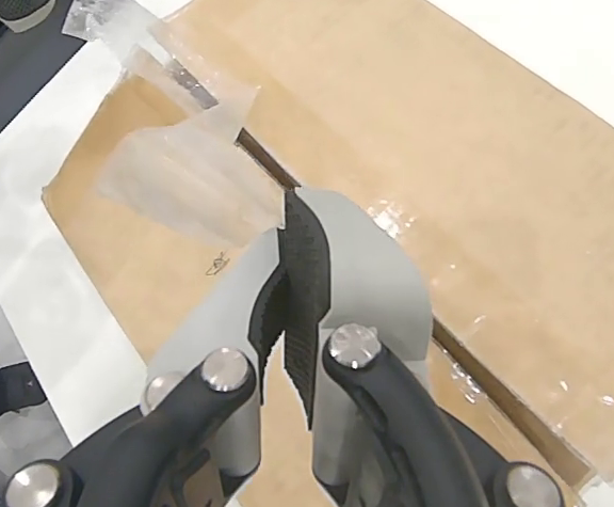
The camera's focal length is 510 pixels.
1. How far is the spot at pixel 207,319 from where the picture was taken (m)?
0.098 m.
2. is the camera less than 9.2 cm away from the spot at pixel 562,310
Nope.
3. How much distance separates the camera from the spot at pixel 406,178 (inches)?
9.2 in.
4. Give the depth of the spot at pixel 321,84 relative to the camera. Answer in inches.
10.1 in.
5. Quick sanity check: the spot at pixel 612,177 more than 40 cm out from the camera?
Nope.
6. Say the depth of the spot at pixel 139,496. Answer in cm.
6.6 cm.
